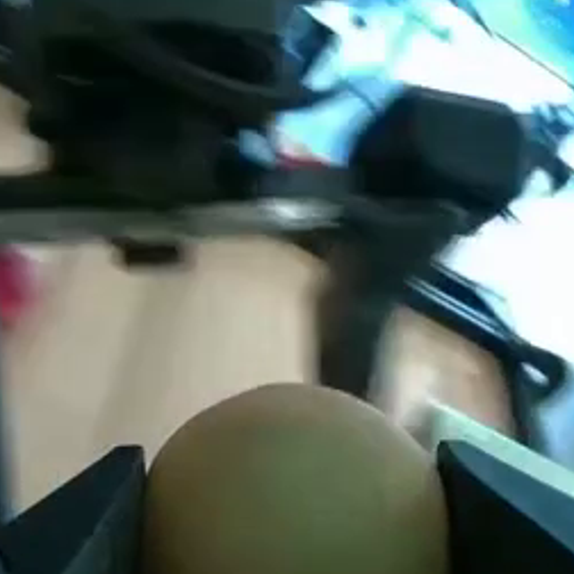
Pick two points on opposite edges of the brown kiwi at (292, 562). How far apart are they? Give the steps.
Real span ~ 4.0 cm
Edges: (145, 554), (450, 571)
Span in the image = sqrt((450 - 145)**2 + (571 - 554)**2) = 305 px
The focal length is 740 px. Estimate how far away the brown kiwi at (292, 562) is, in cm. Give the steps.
Depth = focal length * real span / span in the image = 740 * 4.0 / 305 = 9.7 cm
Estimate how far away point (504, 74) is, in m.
3.811
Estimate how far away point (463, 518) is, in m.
0.092
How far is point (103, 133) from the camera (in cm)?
17.1
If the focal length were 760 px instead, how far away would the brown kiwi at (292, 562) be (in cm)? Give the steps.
Depth = focal length * real span / span in the image = 760 * 4.0 / 305 = 10.0 cm
